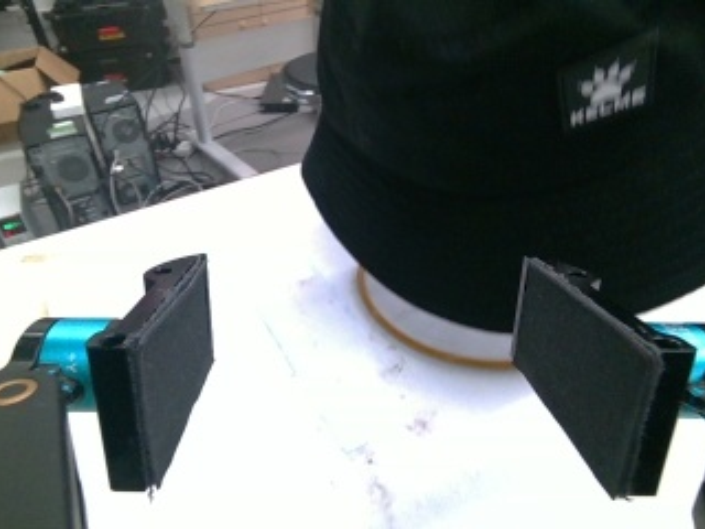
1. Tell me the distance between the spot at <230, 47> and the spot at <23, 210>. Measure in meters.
Best guess: 0.884 m.
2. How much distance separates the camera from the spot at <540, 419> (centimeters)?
Somewhere near 25.7 cm.
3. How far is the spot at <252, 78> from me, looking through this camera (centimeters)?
It's 235.6 cm away.
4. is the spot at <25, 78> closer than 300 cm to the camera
Yes.
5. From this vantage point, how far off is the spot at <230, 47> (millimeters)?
Roughly 1666 mm from the viewpoint.
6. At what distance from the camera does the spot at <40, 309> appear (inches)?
About 13.2 in.
